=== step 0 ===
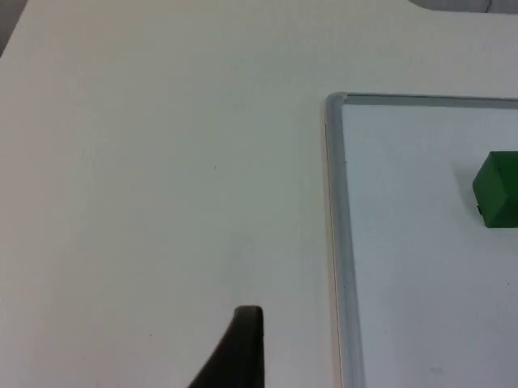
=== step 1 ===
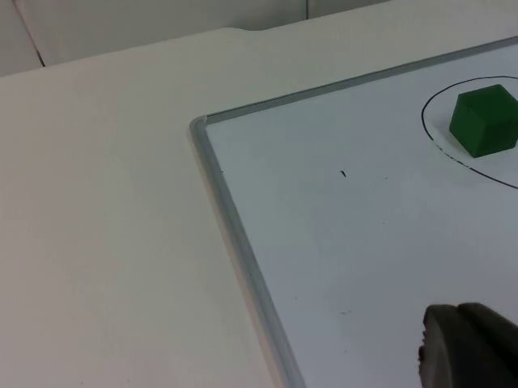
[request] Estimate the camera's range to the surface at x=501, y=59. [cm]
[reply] 64.0 cm
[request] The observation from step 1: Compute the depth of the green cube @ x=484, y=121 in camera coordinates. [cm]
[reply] 49.5 cm
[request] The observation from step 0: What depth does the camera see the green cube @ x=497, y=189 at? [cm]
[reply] 42.3 cm
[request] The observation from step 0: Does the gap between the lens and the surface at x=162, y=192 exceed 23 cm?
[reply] yes
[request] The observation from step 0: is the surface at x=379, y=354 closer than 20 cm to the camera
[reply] no
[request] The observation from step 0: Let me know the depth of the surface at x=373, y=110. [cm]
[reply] 53.3 cm
